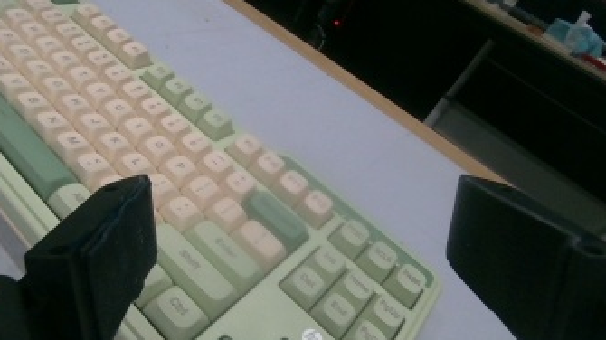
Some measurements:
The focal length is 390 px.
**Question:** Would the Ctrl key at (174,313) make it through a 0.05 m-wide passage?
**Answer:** yes

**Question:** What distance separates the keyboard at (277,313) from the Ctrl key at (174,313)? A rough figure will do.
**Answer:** 0.05 m

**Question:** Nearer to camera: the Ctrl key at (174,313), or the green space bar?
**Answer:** the Ctrl key

